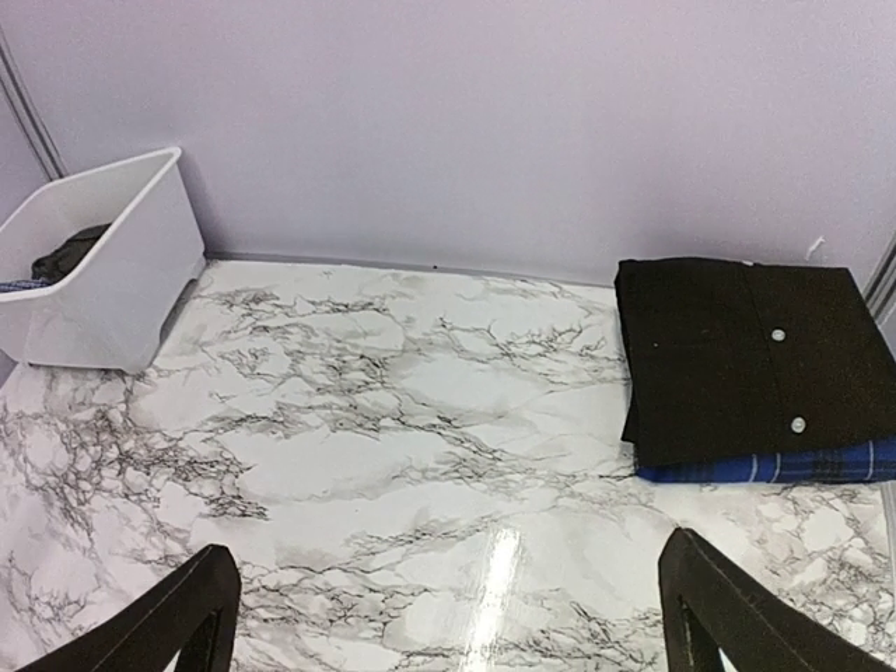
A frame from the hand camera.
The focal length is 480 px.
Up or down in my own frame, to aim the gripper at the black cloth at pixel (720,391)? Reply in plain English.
For pointing at the black cloth at pixel (720,391), the required vertical shift in the end effector's frame is down.

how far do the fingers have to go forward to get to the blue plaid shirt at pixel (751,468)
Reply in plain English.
To be level with the blue plaid shirt at pixel (751,468), the gripper must still advance 178mm.

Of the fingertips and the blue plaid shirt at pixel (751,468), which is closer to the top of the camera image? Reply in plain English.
The blue plaid shirt at pixel (751,468) is closer to the top edge than the fingertips.

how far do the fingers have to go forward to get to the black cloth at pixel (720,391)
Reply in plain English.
To be level with the black cloth at pixel (720,391), the gripper must still advance 215mm.

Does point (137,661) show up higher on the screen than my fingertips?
No.

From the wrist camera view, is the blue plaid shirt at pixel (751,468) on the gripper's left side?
No

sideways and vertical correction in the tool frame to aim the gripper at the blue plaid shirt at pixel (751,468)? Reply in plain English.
Aligning the claw with the blue plaid shirt at pixel (751,468) in the gripper's own frame takes 252mm right and 151mm down.

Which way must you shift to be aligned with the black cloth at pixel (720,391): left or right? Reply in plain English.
To reach the black cloth at pixel (720,391), the hand has to go right.

